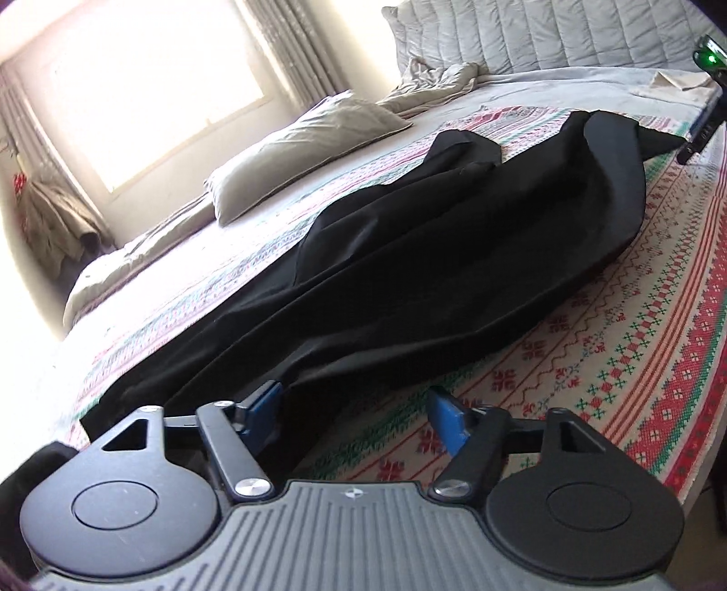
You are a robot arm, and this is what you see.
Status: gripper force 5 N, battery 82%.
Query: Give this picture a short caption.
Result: Black garment spread across a bed
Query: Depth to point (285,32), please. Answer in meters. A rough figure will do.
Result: 1.9
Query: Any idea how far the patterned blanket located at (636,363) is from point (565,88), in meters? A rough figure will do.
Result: 1.1
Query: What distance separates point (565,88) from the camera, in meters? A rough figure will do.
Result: 0.8
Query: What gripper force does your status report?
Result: My status reports a gripper force of 5 N.
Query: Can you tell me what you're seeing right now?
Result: I see a black garment on a bed with a red, green and white patterned cover, with a grey pillow by a bright window and a gripper in the foreground.
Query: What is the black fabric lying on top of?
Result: The patterned bed cover
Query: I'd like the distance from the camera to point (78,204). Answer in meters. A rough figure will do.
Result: 1.7
